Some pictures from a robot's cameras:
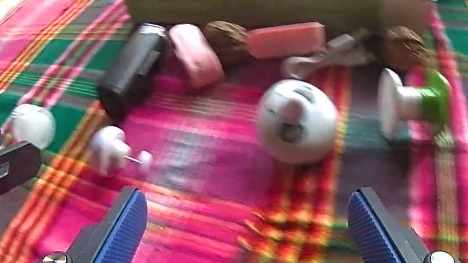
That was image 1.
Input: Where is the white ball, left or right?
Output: Left.
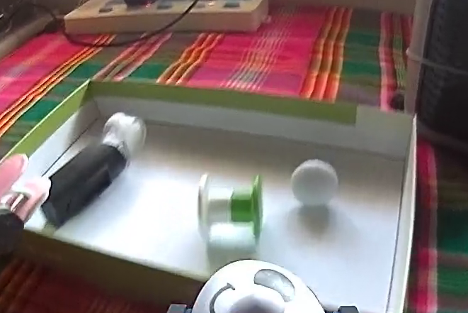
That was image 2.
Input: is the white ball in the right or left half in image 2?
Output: Right.
